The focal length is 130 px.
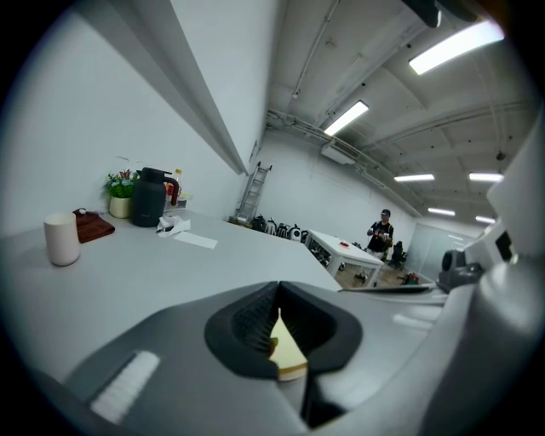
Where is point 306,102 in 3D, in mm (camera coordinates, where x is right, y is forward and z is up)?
(661, 2098, 2405)

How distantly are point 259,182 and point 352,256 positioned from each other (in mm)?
3127

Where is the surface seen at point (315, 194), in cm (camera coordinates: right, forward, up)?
(121.0, 372.4, 70.9)

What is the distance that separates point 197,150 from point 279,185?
285.0cm

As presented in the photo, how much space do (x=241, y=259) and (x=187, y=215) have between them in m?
0.472

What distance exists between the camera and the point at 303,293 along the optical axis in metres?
0.078

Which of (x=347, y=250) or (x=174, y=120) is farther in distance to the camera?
(x=347, y=250)

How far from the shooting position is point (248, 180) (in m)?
3.556

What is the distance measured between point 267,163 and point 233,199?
4.774 feet

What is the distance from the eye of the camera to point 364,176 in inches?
147.80

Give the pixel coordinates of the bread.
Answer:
(287,353)

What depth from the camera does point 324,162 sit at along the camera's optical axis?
362.9cm

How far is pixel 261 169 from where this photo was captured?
350.8 cm

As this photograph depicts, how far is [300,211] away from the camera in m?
3.747

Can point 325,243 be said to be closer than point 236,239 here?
No

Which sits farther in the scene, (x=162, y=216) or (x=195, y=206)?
(x=195, y=206)

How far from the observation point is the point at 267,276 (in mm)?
382

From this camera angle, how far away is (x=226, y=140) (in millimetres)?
1247
